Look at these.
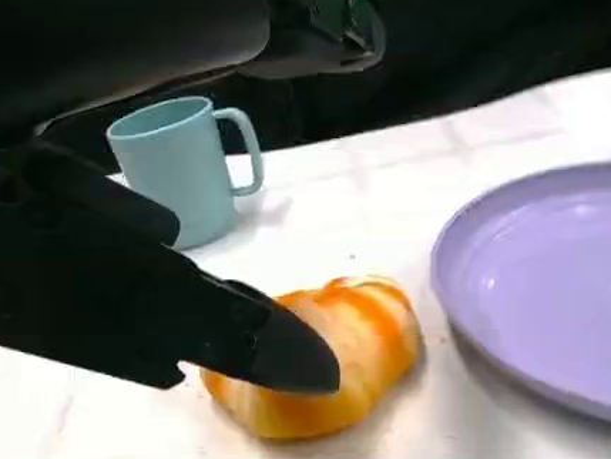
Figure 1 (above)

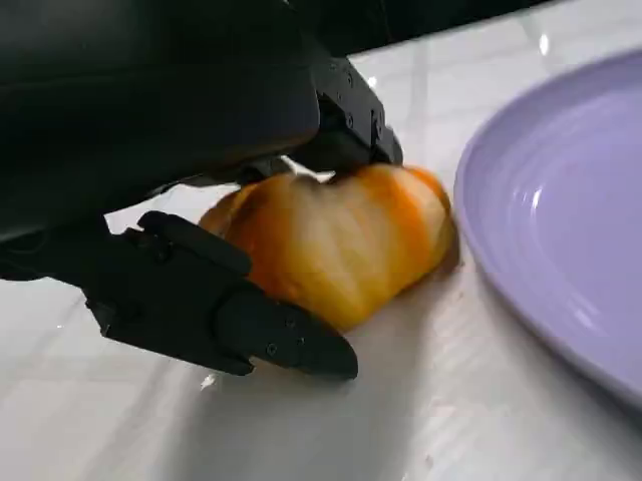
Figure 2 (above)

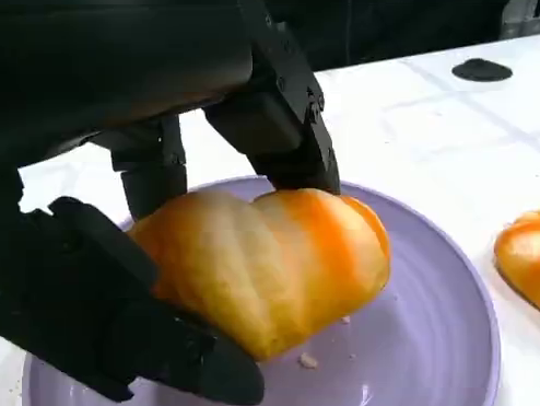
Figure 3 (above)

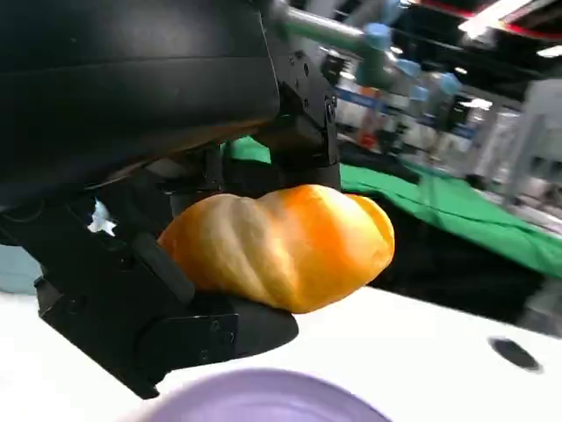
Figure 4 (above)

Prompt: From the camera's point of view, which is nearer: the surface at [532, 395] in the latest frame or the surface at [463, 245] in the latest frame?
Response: the surface at [532, 395] in the latest frame

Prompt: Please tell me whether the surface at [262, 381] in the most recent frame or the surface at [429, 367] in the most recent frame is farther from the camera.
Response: the surface at [429, 367] in the most recent frame

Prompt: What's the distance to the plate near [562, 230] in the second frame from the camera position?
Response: 14.6 centimetres

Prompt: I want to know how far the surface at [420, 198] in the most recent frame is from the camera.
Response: 74.3 centimetres

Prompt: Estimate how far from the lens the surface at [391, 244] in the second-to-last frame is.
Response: 23.6 centimetres

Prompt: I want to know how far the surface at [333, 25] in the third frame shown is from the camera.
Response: 65.0 centimetres

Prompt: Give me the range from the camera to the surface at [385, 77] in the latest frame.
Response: 104.0 centimetres

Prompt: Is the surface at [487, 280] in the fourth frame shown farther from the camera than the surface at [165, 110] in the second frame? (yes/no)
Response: yes

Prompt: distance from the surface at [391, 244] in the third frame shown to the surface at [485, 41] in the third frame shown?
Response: 59.6 centimetres

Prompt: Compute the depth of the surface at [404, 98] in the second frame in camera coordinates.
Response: 29.2 centimetres

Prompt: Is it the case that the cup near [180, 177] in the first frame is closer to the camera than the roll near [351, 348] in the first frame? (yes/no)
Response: no

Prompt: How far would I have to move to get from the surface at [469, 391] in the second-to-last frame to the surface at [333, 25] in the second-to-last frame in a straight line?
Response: 59.4 centimetres

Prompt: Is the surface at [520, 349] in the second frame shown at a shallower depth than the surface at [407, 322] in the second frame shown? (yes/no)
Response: yes

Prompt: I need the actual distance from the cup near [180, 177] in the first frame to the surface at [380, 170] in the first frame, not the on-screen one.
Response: 16.4 centimetres

